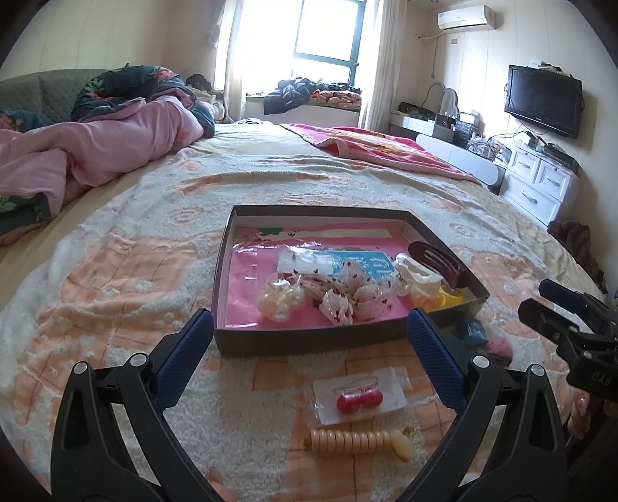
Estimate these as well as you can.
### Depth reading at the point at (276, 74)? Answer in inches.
The depth is 97.7 inches.

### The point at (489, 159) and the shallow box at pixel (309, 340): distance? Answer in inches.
Roughly 88.1 inches in a straight line.

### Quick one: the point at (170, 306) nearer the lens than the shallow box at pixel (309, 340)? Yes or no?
no

